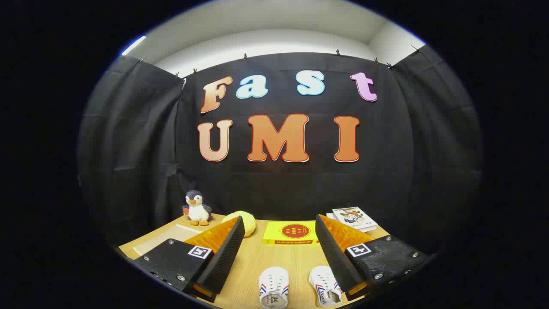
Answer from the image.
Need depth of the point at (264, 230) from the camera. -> About 621 mm from the camera.
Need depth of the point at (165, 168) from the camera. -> About 811 mm from the camera.
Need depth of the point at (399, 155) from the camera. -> About 675 mm from the camera.
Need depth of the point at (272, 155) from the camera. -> About 802 mm from the camera.
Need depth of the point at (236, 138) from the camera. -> About 835 mm from the camera.
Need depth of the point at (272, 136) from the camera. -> About 798 mm from the camera.
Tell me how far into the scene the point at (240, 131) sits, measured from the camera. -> It's 829 mm away.
